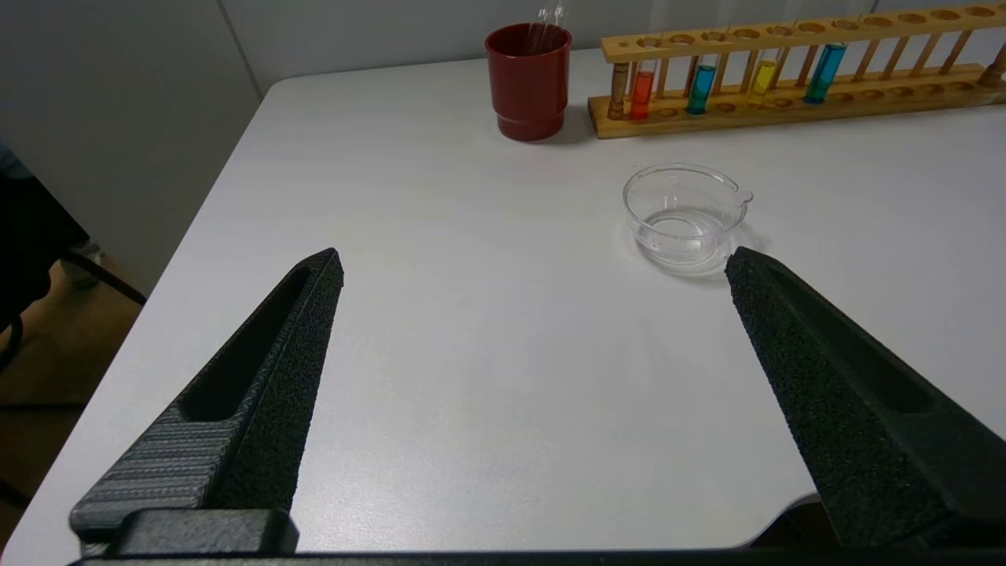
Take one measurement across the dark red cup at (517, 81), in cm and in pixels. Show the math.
Actual size ~ 7.5 cm
Opposite edges: (490, 81), (567, 81)
Size in the image = 567 - 490 = 77 px
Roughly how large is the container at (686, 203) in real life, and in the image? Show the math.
Actual size ~ 9.1 cm
Opposite edges: (624, 189), (730, 238)
Size in the image = sqrt((730 - 624)**2 + (238 - 189)**2) = 117 px
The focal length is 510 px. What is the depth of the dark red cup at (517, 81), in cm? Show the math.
Distance from the camera = focal length * actual size / size in the image = 510 * 7.5 / 77 = 49.7 cm
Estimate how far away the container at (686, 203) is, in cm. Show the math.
Distance from the camera = focal length * actual size / size in the image = 510 * 9.1 / 117 = 39.7 cm
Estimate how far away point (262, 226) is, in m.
0.45
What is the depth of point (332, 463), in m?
0.29
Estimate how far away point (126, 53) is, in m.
0.65
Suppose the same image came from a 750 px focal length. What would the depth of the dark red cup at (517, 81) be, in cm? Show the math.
Distance from the camera = focal length * actual size / size in the image = 750 * 7.5 / 77 = 73.1 cm
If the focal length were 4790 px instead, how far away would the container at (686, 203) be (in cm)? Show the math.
Distance from the camera = focal length * actual size / size in the image = 4790 * 9.1 / 117 = 372.6 cm
